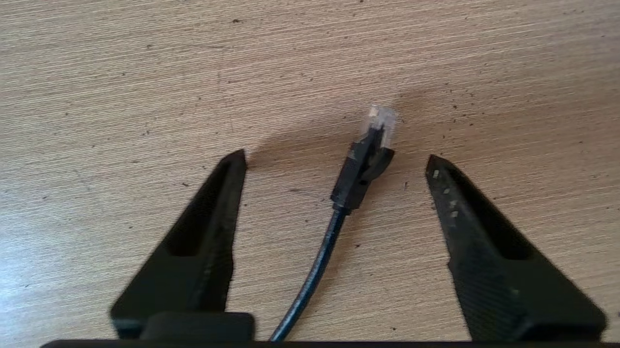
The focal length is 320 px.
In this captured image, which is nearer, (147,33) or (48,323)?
(147,33)

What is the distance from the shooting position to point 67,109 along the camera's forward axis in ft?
0.390

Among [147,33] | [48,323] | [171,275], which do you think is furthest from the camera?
[48,323]

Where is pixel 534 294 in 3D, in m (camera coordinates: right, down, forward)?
(0.045, 0.023, 0.062)

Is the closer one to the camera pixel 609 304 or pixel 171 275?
pixel 171 275

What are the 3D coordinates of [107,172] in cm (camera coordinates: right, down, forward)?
(-8.1, -0.2, 12.5)

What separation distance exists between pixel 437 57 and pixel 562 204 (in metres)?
0.085

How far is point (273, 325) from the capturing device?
0.140 m

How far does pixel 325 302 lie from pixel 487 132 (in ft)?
0.329

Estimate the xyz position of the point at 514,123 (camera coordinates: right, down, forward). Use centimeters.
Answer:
(8.4, -2.2, 12.8)

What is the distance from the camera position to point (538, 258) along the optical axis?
70 millimetres

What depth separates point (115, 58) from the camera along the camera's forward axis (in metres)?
0.116

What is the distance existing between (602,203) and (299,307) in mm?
139

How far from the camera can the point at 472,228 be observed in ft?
0.260

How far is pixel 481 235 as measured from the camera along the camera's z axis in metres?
0.076

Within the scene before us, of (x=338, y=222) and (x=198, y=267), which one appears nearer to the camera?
(x=198, y=267)

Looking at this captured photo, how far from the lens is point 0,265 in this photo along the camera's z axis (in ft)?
0.427

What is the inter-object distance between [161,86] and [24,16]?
1.99 inches

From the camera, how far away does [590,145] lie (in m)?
0.131

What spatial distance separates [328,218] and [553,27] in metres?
0.117

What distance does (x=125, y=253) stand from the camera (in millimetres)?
131

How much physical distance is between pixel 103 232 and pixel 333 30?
0.408 ft

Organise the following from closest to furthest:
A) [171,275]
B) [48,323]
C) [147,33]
[171,275] < [147,33] < [48,323]
